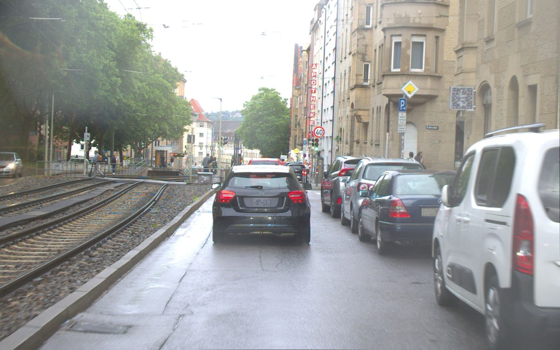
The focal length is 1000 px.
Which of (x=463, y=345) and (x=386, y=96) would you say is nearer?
(x=463, y=345)

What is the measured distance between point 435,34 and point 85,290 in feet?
127

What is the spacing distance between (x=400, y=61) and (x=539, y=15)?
2241 centimetres

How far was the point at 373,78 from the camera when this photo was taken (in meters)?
60.1

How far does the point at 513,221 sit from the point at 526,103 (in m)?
19.6

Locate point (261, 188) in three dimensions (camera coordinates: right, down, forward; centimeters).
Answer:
(-28, 29, 1718)

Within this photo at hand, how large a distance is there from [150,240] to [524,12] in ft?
42.6

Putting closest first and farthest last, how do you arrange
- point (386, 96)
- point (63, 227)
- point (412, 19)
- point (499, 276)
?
point (499, 276)
point (63, 227)
point (412, 19)
point (386, 96)

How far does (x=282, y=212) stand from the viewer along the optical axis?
56.3 ft

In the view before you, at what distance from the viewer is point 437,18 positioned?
4671cm

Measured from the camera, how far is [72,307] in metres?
9.36

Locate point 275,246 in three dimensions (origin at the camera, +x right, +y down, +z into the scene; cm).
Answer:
(-5, 129, 1745)

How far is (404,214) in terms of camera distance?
15.3 metres

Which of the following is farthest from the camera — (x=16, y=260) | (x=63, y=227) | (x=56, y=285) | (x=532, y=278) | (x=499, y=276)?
(x=63, y=227)

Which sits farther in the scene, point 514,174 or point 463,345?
point 463,345

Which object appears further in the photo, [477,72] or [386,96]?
[386,96]

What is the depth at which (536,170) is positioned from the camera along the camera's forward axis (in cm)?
727

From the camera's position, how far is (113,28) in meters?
79.9

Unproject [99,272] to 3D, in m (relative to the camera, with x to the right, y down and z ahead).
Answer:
(-2.26, 1.27, 12.64)

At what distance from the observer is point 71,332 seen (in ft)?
28.2

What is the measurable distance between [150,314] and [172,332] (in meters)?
1.03

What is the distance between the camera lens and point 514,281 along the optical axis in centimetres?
739

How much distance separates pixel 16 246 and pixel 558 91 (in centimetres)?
1265
